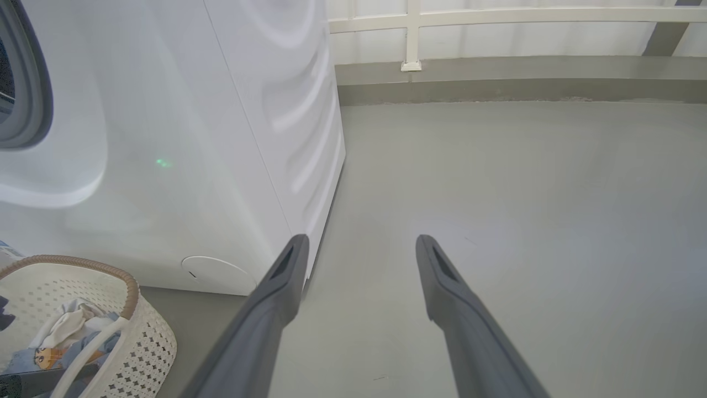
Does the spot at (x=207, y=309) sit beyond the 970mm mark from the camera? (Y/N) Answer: N.
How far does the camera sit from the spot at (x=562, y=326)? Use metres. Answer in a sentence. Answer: The camera is separated from the spot at (x=562, y=326) by 0.357m.
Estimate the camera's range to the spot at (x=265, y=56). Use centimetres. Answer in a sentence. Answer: The spot at (x=265, y=56) is at a depth of 28.0cm.
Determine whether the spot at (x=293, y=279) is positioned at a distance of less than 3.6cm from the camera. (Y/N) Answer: N.
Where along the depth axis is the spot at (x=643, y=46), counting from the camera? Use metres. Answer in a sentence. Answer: Measured from the camera, the spot at (x=643, y=46) is 0.858m away.
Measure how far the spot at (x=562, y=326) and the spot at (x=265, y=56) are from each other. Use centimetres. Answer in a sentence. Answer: The distance from the spot at (x=562, y=326) to the spot at (x=265, y=56) is 49.3cm.
